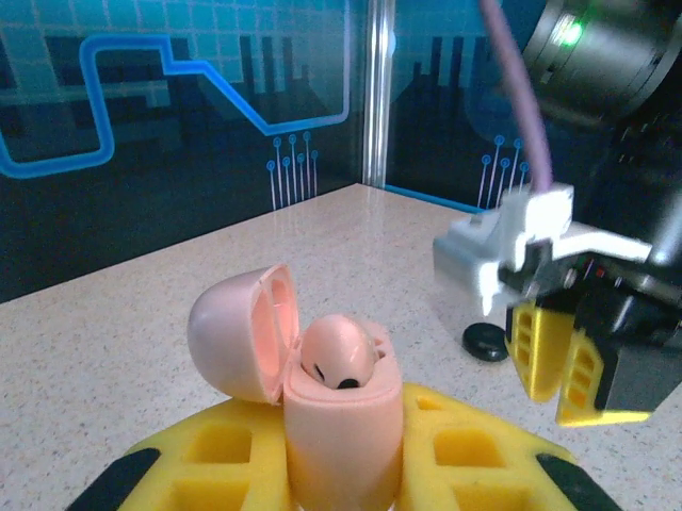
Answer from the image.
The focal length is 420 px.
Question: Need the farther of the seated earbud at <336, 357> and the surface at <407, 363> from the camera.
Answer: The surface at <407, 363>.

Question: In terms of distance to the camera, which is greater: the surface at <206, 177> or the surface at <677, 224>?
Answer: The surface at <206, 177>.

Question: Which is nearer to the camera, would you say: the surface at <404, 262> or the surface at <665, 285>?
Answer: The surface at <665, 285>.

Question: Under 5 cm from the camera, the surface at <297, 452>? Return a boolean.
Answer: False

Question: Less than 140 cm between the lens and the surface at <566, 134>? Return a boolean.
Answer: True

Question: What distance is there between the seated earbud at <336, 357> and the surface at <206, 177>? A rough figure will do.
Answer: Around 65 cm.

